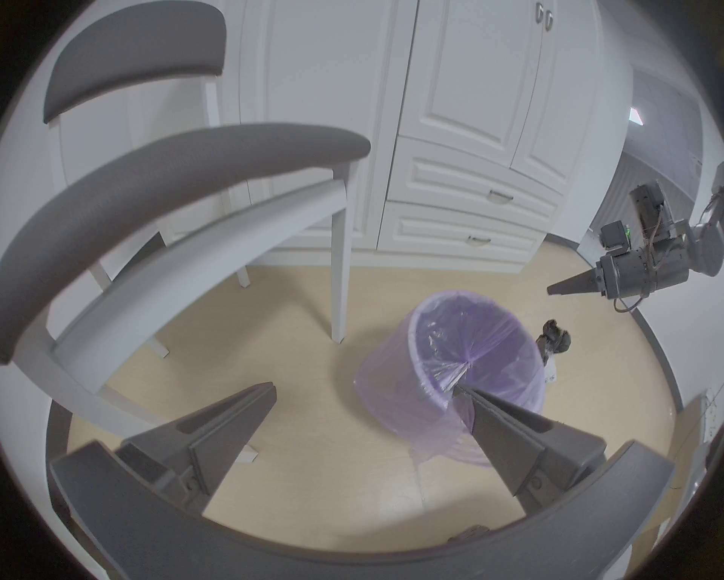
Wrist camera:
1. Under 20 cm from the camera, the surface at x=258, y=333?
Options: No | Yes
No
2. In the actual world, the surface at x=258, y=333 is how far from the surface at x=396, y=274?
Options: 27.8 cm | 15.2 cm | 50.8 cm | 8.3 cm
50.8 cm
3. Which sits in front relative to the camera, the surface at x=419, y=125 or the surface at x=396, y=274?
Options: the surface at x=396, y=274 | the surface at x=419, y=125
the surface at x=419, y=125
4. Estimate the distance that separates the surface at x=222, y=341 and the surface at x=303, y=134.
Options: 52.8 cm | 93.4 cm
52.8 cm
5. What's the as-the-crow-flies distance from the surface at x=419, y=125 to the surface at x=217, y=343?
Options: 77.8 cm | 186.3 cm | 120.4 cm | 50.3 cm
77.8 cm
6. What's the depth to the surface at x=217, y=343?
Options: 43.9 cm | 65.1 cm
43.9 cm
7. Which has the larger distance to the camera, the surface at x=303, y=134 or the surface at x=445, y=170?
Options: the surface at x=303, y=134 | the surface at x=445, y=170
the surface at x=445, y=170
